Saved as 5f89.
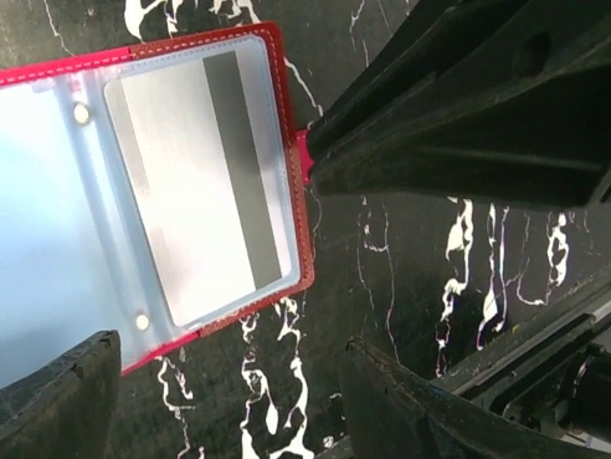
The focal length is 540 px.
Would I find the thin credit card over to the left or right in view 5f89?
Left
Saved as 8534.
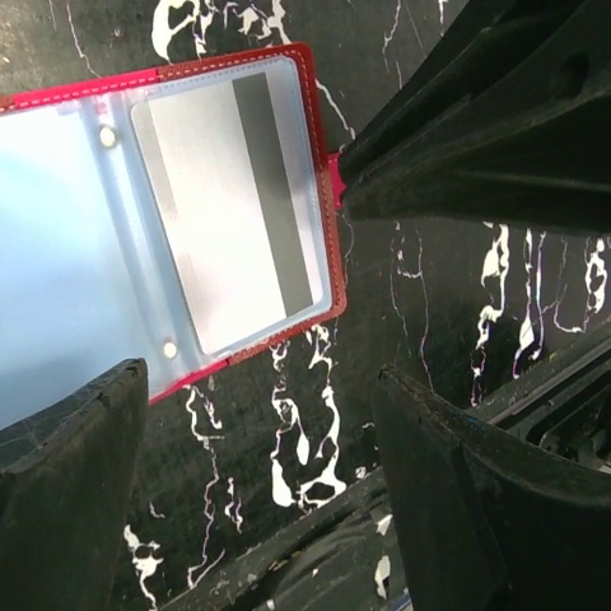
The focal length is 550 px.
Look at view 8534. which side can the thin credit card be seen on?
Left
